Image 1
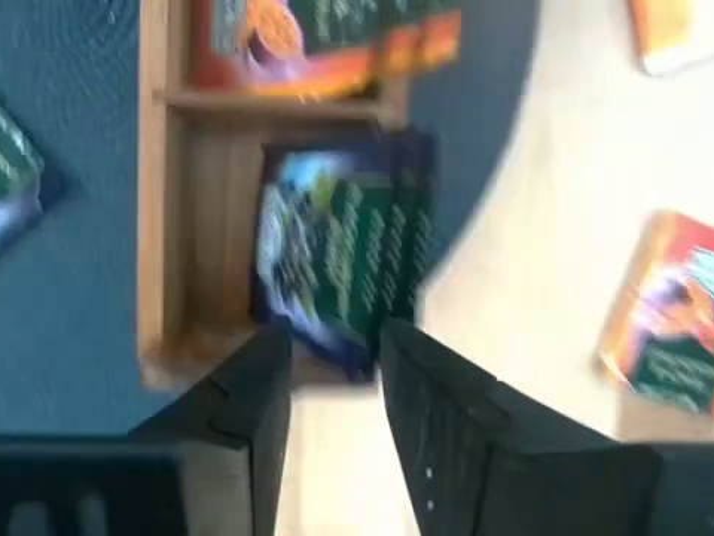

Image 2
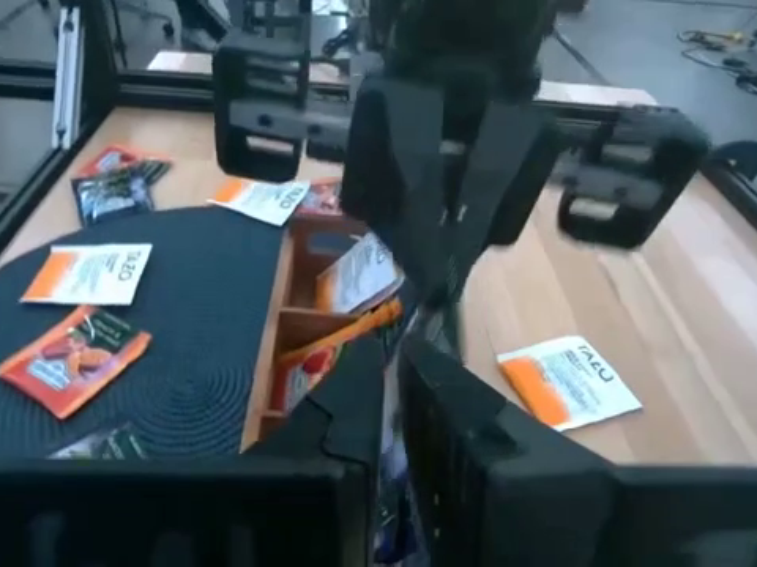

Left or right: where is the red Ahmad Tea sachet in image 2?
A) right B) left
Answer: B) left
